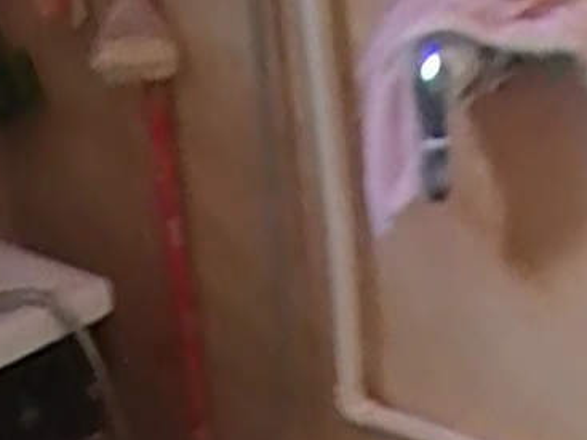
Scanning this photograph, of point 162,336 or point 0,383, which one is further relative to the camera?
point 162,336

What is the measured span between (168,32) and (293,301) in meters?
0.284

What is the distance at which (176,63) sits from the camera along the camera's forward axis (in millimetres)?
1081

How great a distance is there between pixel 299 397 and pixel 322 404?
0.118 ft

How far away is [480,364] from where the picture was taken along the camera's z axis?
3.535 feet

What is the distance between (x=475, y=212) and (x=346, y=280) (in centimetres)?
14.4

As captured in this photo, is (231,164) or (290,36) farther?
(231,164)

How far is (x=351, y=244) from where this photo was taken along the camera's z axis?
101.6cm

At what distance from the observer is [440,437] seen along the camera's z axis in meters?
1.153

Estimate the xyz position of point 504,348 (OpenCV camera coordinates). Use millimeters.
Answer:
(180, 109, 1057)

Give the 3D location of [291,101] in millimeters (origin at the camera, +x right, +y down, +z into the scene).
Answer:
(-1, -99, 1026)

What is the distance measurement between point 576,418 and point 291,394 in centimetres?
28.0

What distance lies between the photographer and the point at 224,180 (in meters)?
1.172

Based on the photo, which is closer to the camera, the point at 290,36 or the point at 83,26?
the point at 290,36

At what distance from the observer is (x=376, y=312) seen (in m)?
1.060

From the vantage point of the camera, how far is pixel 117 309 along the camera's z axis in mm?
1120

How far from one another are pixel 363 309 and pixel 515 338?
5.10 inches

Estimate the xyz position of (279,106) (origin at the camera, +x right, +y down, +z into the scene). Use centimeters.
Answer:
(-1.2, -9.5, 102.9)

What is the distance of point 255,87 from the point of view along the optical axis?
1.019 meters

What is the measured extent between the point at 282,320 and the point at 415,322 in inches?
7.37

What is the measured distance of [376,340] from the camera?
3.528 ft
